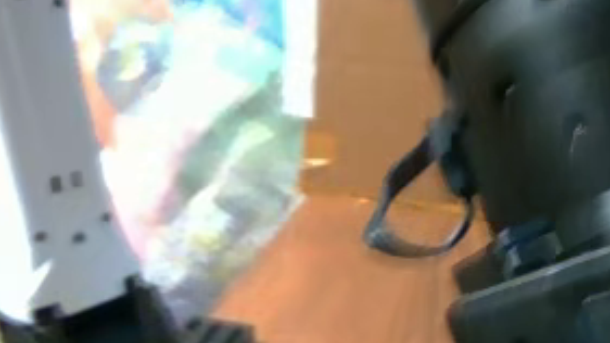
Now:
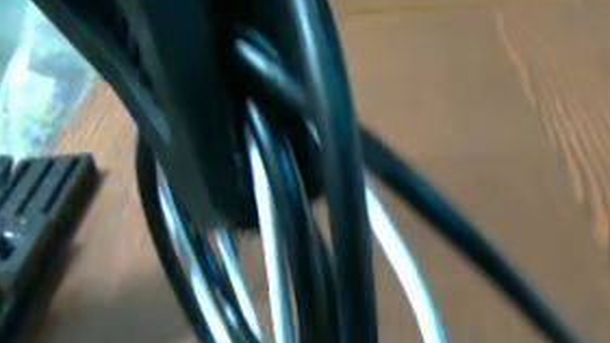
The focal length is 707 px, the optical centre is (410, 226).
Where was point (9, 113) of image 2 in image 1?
[184, 234]
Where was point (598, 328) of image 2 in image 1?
out of view
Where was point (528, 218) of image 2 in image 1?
out of view
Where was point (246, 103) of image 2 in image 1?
moved
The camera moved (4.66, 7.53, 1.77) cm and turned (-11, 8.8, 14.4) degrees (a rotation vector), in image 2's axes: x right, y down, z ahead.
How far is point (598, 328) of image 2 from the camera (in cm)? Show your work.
Same point in image 1: out of view, so can't triangulate
Depth by eye ≈ 42.0 cm
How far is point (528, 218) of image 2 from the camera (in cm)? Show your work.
Same point in image 1: out of view, so can't triangulate
Depth by eye ≈ 51.6 cm
